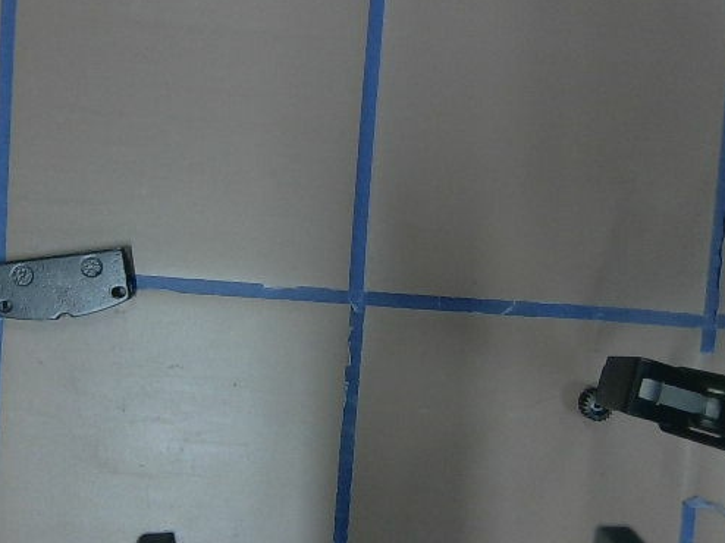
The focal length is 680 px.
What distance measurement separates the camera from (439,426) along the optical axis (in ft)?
1.526

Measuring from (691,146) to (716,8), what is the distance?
0.093m

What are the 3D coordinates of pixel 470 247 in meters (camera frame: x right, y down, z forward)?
(0.073, -0.016, 0.465)

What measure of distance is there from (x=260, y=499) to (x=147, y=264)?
0.581 feet

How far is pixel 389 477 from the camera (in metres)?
0.463

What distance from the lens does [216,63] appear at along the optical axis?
0.452 meters

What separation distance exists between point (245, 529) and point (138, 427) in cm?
10.1

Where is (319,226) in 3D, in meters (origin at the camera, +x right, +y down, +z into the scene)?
(-0.029, -0.030, 0.458)

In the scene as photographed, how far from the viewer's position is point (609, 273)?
473 mm

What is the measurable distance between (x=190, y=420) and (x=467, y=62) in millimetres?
304

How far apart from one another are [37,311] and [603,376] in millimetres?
349

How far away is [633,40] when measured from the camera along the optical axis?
472 millimetres

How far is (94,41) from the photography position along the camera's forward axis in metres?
0.446

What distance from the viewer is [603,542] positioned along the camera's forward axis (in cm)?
14.0

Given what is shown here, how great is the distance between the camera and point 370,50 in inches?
18.08

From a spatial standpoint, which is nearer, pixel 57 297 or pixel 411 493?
pixel 57 297

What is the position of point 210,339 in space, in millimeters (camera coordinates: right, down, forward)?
(-102, 46, 453)

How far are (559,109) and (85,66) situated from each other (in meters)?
0.316

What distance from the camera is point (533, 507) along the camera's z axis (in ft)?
1.544
